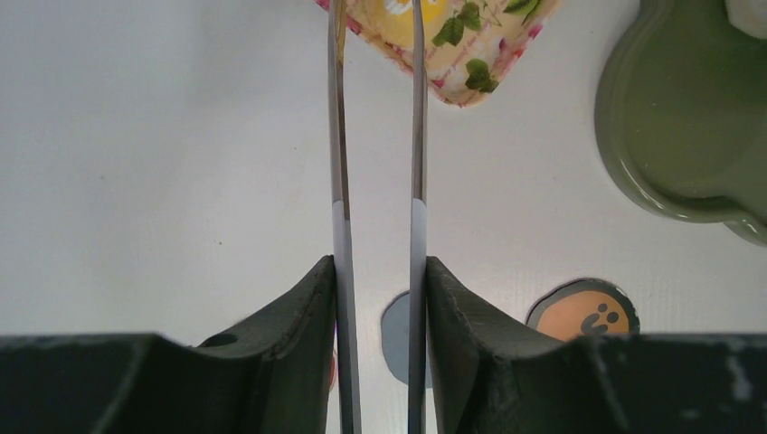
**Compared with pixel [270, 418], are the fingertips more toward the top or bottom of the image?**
Top.

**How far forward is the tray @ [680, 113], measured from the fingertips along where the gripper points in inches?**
Around 6 inches.

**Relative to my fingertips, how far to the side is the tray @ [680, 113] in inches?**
Right: 8 inches.

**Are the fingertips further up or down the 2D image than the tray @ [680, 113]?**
Down.

